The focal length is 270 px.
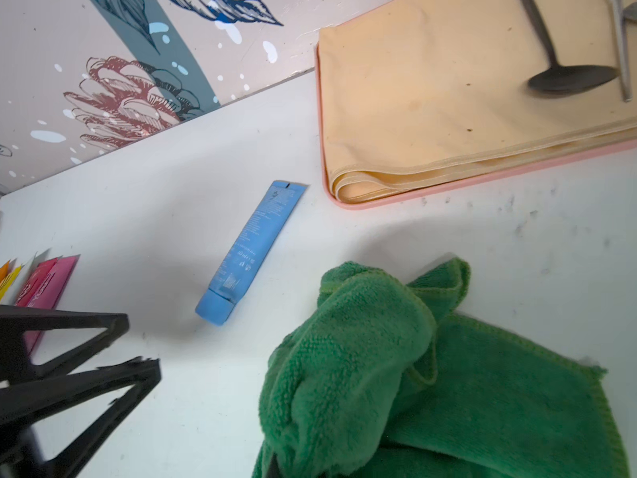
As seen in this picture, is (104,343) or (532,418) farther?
(104,343)

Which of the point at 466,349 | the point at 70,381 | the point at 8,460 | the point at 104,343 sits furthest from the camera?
the point at 104,343

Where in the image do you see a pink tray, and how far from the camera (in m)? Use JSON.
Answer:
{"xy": [492, 176], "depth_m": 0.220}

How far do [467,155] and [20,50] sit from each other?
2.021 feet

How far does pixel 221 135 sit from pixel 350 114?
189 millimetres

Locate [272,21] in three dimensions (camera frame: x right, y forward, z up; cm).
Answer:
(-6.3, 35.5, 27.4)

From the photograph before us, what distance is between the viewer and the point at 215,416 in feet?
0.692

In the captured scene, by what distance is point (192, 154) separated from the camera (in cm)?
37.0

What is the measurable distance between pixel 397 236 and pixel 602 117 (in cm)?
16.1

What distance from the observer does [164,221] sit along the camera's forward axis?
329 mm

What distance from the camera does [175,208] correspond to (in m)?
0.333

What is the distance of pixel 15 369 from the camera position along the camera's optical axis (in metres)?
0.158

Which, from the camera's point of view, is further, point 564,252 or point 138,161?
point 138,161

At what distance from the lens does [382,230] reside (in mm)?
232

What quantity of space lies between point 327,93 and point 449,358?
0.269 metres

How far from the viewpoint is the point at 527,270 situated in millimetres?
190

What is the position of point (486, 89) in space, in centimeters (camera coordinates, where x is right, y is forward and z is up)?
(14.8, 25.0, 12.4)

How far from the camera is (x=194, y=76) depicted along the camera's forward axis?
404 millimetres
